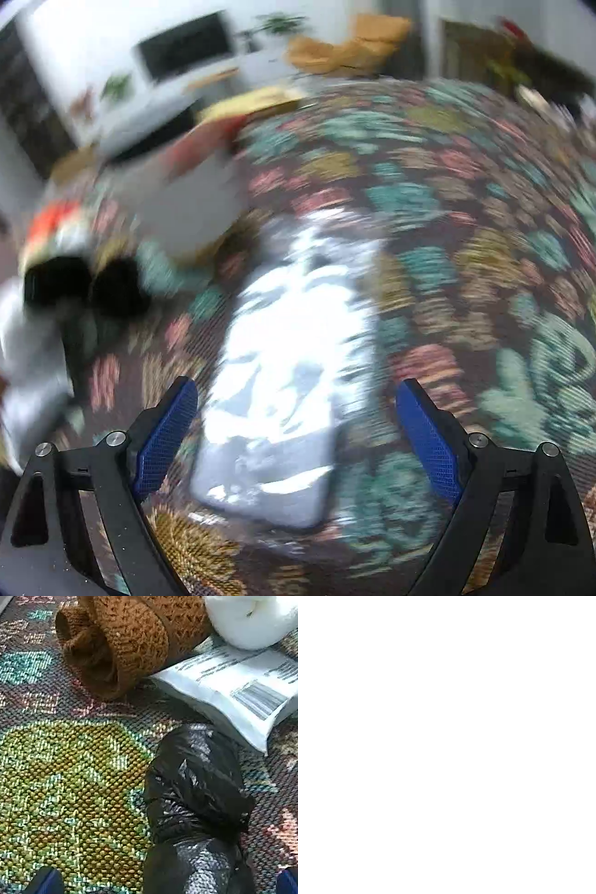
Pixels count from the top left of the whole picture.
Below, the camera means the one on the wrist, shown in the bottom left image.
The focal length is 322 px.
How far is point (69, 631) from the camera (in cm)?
21.3
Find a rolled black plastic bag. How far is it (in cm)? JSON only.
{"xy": [198, 870], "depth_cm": 11.3}
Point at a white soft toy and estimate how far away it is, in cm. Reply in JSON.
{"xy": [252, 603], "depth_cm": 20.5}
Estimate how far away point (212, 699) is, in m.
0.20
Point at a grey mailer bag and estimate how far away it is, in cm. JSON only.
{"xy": [247, 688], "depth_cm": 20.6}
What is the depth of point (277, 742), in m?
0.23
